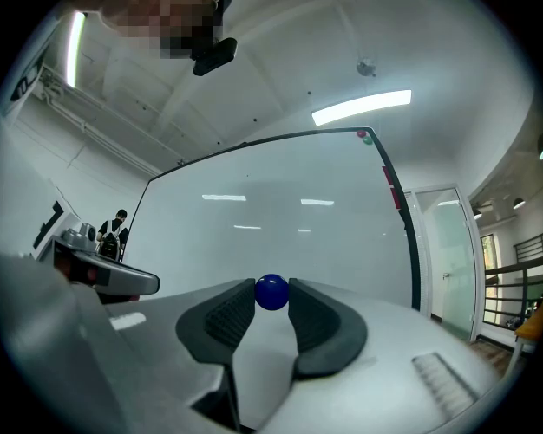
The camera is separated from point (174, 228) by 387 millimeters.
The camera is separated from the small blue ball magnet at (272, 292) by 102 millimeters.
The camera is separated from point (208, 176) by 432 millimeters.
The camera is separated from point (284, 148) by 368 millimeters.
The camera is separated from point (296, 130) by 2008 millimeters.
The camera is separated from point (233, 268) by 272 millimeters.
